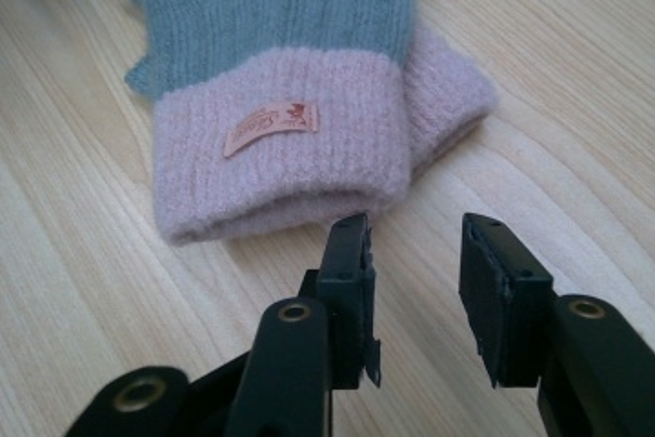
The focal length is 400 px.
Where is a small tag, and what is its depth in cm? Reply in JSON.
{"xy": [281, 115], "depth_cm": 11.8}
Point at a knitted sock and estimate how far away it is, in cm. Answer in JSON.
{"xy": [319, 71], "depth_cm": 12.8}
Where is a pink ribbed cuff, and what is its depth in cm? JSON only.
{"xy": [301, 177], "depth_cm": 11.1}
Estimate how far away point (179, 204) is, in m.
0.118
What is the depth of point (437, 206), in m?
0.146
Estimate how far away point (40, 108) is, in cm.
16.1
